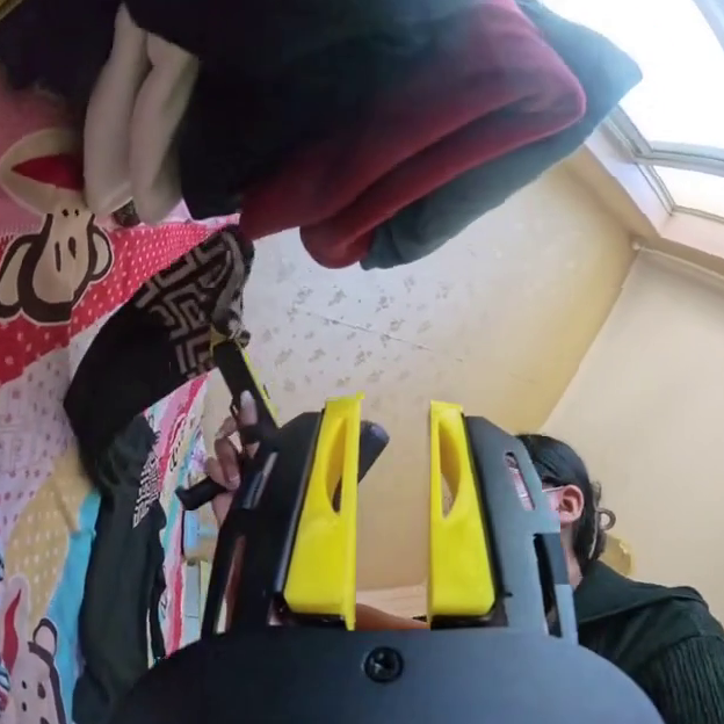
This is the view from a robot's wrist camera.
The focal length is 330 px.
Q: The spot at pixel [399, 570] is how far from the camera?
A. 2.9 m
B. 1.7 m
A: A.
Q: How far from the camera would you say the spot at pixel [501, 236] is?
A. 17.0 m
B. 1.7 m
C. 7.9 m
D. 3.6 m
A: B.
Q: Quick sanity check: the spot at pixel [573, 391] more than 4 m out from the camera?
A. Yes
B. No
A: B.
